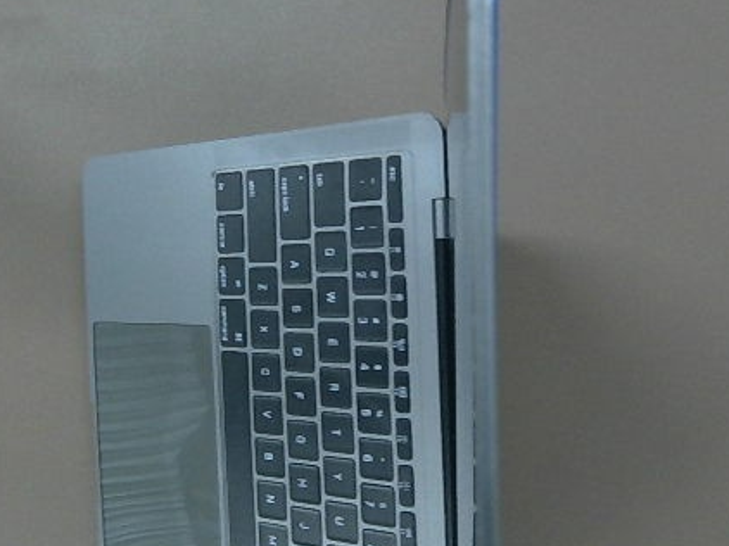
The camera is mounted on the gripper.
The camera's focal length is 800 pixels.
Q: distance between the surface at x=432, y=216 and the surface at x=393, y=31?
162 millimeters

I'd like the distance from the camera to the surface at x=503, y=235.
407 millimeters

Tell me how far into the scene the surface at x=527, y=413 sits, measured from the camera.
404 millimeters

Camera-to-surface at x=550, y=90 range?
401 millimeters

